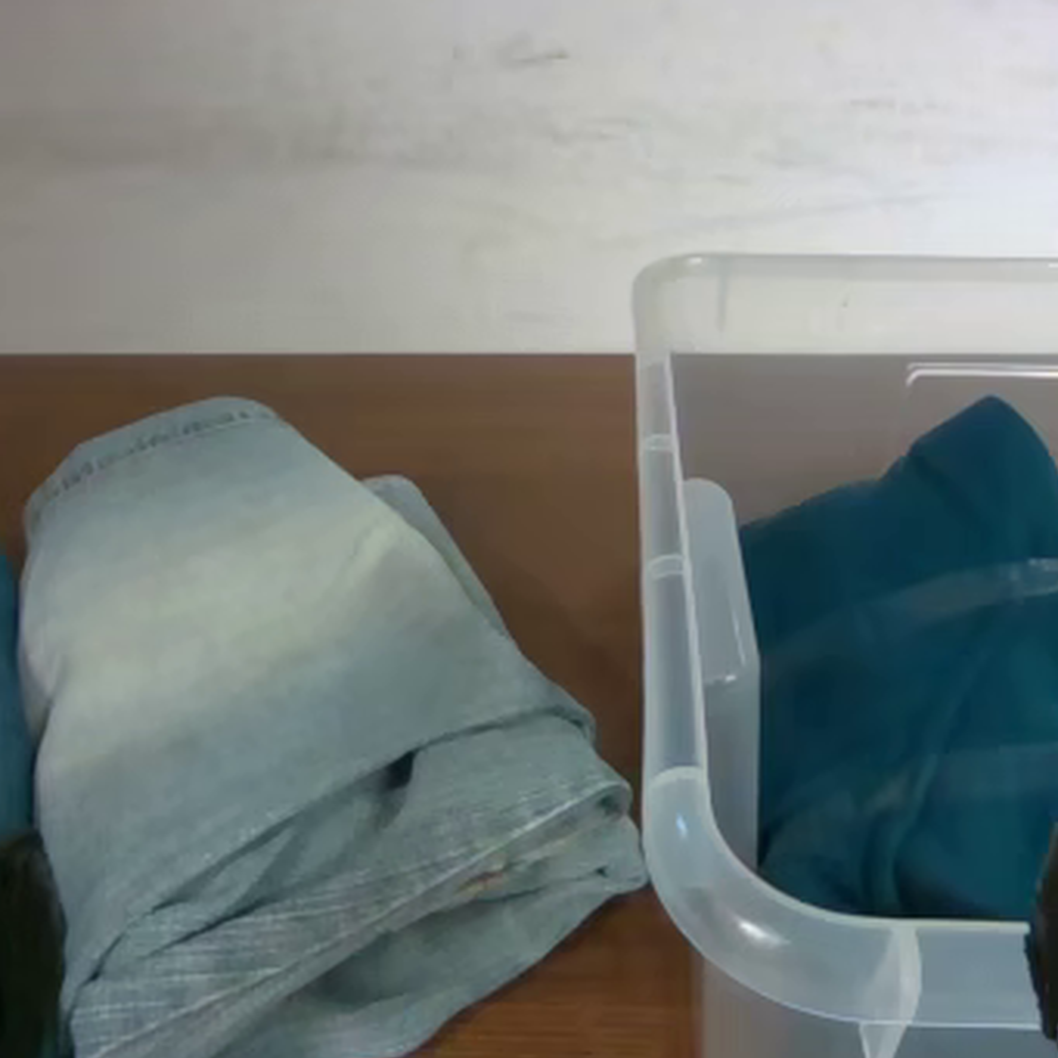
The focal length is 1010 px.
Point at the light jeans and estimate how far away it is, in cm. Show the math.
Position in the image: (336, 802)
Edge pixels: (38, 769), (563, 694)
Size in pixels = √((563 - 38)² + (769 - 694)²) = 530 px
Physical size ≈ 14.9 cm
Depth = focal length × physical size / size in pixels = 1010 × 14.9 / 530 = 28.4 cm
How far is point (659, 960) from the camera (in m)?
0.27
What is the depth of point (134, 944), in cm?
22.9
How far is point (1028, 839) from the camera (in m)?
0.23
